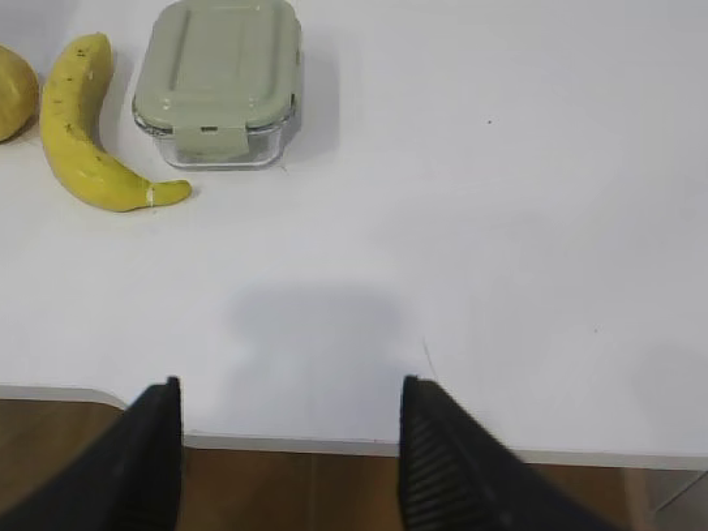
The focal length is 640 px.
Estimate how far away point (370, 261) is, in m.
0.40
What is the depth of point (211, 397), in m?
0.35
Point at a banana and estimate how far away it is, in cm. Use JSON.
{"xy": [89, 129], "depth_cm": 45.0}
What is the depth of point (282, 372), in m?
0.36
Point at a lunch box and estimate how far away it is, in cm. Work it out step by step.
Location: (221, 81)
Opposite edges: (136, 84), (301, 84)
Size in pixels = 301 - 136 = 165 px
Real size ~ 10.7 cm
Distance = focal length * real size / size in pixels = 640 * 10.7 / 165 = 41.5 cm
